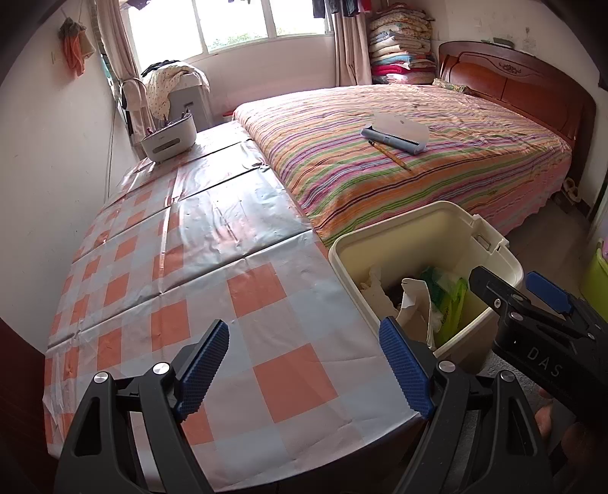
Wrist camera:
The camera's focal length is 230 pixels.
**Question:** Has pixel <339, 371> got more than 0.4 m of space between it and the camera?
1) No
2) Yes
**Answer:** 1

**Question:** How much distance separates the camera from pixel <337, 97>?
1) 1.712 m
2) 0.939 m
**Answer:** 2

**Question:** Report the depth value at pixel <206, 82>.
1) 0.701 m
2) 1.545 m
3) 1.041 m
4) 0.472 m
**Answer:** 2

